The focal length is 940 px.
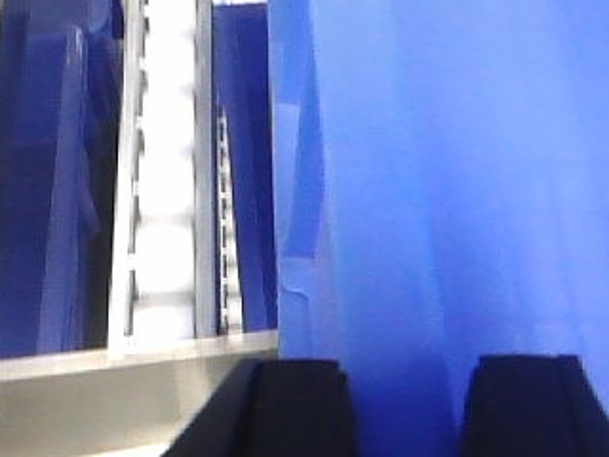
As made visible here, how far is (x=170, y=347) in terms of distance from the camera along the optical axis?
0.381 meters

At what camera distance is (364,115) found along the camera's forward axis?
0.136 meters

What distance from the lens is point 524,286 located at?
323 millimetres

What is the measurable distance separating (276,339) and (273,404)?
26.2cm

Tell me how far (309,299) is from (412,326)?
0.573ft

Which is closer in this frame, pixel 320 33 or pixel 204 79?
pixel 320 33

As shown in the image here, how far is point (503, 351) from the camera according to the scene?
0.311 metres

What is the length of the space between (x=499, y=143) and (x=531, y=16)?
51mm

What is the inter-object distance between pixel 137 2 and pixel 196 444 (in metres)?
0.418

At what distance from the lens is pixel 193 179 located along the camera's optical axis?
0.424 metres

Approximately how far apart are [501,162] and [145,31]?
20.5cm

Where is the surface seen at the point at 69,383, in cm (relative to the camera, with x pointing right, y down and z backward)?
(-8.6, 5.6, -36.6)

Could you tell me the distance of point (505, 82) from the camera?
1.159 ft

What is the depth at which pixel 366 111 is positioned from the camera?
13.6 centimetres

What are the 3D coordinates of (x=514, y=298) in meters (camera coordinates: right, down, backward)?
(0.070, 0.023, -0.314)

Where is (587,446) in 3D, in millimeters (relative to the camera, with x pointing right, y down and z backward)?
(28, 21, -93)

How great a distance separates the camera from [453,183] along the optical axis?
0.345m

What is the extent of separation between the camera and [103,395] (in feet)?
1.217

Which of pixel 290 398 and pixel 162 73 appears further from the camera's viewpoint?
pixel 162 73

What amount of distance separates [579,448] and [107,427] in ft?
0.997
